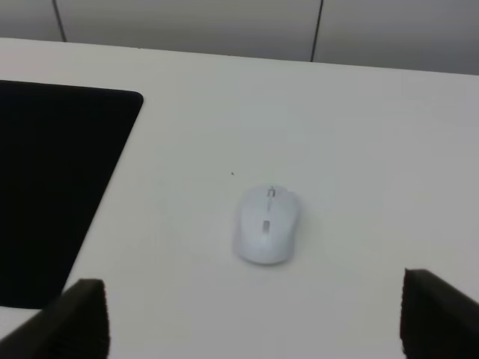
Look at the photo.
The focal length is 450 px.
Locate a mouse and estimate the distance from the camera (inches).
<267, 225>, 16.0 inches
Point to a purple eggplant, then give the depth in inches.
not in the image
